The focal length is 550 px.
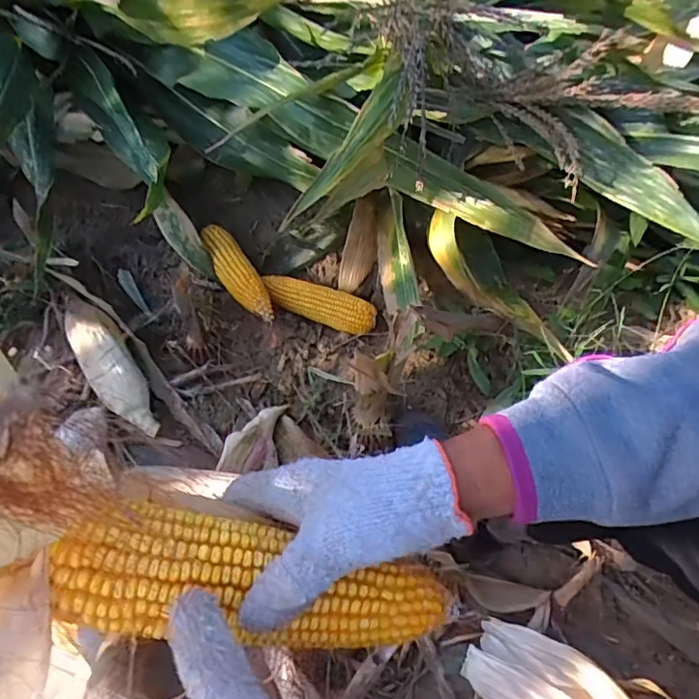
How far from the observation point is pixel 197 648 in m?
0.228

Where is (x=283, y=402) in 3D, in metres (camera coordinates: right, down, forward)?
(-0.102, 0.081, 0.842)

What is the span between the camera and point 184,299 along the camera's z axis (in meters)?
0.780

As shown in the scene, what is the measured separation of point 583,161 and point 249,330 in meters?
0.543

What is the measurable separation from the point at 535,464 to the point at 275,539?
0.468 ft

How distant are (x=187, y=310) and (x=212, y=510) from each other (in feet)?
1.757

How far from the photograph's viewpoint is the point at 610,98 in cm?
66.1

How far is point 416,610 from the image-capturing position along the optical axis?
0.294 metres

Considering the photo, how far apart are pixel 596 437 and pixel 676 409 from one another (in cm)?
4.2

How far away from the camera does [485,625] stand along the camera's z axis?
666 mm

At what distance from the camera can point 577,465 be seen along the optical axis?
288mm

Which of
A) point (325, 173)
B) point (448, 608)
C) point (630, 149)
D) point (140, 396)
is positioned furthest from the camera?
point (140, 396)

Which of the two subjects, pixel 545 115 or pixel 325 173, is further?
pixel 545 115

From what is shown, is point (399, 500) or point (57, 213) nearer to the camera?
point (399, 500)

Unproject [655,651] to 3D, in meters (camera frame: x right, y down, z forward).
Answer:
(0.386, 0.380, 0.691)

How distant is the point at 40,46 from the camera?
91.4 centimetres

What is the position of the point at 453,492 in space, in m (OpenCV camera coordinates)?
(0.054, 0.074, 0.283)

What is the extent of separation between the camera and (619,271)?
33.65 inches

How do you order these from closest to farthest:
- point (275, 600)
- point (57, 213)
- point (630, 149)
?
point (275, 600), point (630, 149), point (57, 213)

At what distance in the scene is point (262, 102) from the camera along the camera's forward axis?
753 mm

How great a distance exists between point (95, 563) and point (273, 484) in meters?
0.093

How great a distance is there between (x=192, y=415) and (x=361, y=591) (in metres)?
0.584
